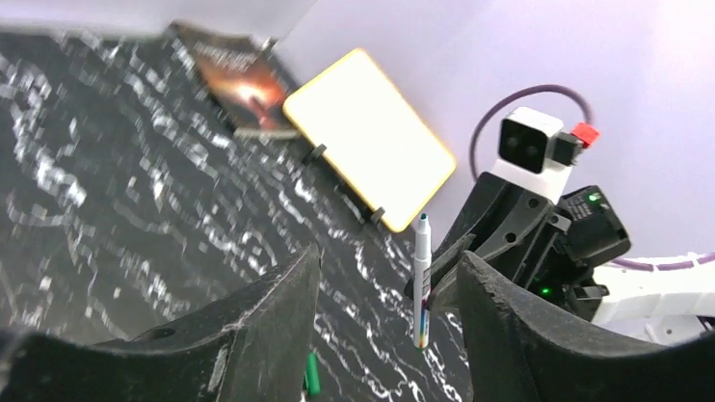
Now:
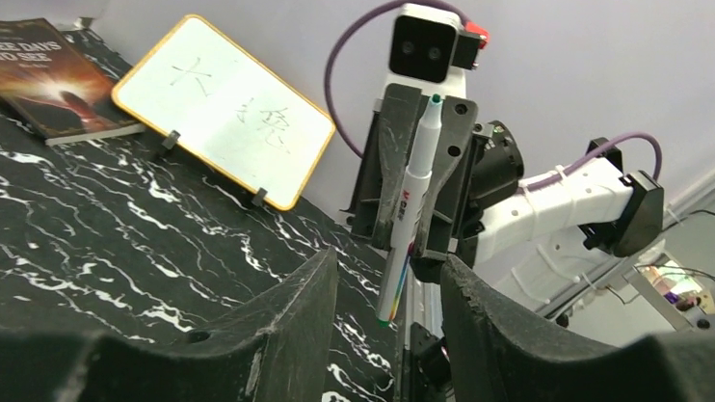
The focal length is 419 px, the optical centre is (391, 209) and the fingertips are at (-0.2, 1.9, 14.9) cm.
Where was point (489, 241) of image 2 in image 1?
[610, 307]
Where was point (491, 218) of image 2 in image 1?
[618, 285]
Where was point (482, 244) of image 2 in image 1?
[603, 308]
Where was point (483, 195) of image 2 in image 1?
[590, 255]
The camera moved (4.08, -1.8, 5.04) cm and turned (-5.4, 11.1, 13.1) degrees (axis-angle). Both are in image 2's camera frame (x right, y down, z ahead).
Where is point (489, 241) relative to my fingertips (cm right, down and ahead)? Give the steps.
Same point in image 1: (610, 307)
Lens distortion: too large to triangulate
Estimated depth ≈ 39.5 cm
Right of the camera = (x − centre x) × depth / focal length = (489 − 391) × 39.5 / 419 = 9.2 cm
Down from the camera = (y − centre y) × depth / focal length = (241 − 209) × 39.5 / 419 = 3.0 cm
Offset = (right, down, depth) − fingertips = (9.2, 3.0, 39.5) − (-0.2, 1.9, 14.9) = (9.4, 1.1, 24.6) cm
Between the fingers? no
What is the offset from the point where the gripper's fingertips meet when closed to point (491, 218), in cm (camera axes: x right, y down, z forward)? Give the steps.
Same point in image 1: (618, 285)
Lens distortion: too large to triangulate
Estimated depth ≈ 39.3 cm
Right of the camera = (x − centre x) × depth / focal length = (491 − 391) × 39.3 / 419 = 9.4 cm
Down from the camera = (y − centre y) × depth / focal length = (218 − 209) × 39.3 / 419 = 0.8 cm
Offset = (right, down, depth) − fingertips = (9.4, 0.8, 39.3) − (-0.2, 1.9, 14.9) = (9.6, -1.1, 24.4) cm
Between the fingers? no
